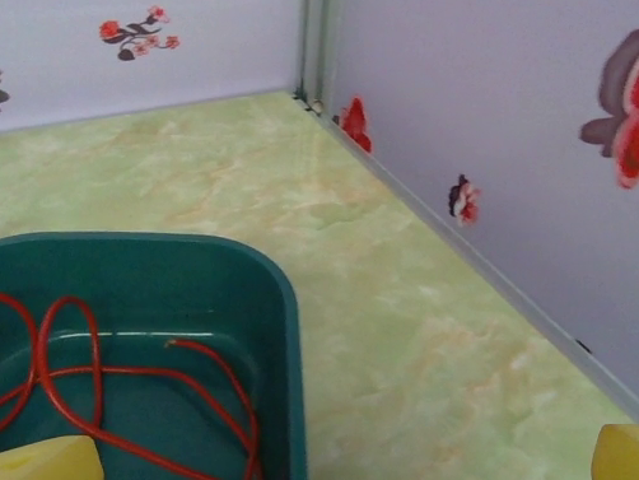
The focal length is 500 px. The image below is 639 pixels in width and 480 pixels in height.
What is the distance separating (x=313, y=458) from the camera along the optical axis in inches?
9.04

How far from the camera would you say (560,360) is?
0.284 m

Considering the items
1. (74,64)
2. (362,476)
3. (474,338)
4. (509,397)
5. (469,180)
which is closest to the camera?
(362,476)

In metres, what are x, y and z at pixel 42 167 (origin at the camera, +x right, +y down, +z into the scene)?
(-0.216, -0.056, 0.394)

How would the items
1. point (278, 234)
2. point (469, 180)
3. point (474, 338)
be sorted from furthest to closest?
point (469, 180), point (278, 234), point (474, 338)

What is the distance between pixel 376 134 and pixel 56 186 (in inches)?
11.90

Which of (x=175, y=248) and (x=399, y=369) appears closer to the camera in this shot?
(x=175, y=248)

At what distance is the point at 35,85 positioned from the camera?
0.455m

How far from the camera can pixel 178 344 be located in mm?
266

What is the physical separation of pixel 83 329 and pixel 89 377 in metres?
0.028

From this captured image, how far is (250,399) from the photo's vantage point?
0.803 feet

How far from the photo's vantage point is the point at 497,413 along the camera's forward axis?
0.255 m

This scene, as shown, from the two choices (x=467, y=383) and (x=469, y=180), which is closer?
(x=467, y=383)

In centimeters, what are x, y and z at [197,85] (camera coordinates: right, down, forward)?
(-12.6, -16.0, 52.7)

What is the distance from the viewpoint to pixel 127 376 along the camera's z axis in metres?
0.253

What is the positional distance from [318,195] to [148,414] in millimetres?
213

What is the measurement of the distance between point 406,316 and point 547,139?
16.2 centimetres

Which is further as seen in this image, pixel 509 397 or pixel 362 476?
pixel 509 397

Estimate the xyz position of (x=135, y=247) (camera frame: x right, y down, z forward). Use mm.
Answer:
(-89, 4, 242)

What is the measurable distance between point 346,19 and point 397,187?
0.179 m

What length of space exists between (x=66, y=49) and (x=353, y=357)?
37.9 centimetres

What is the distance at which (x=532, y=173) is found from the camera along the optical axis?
1.183 feet

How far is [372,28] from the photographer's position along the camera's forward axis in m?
0.480
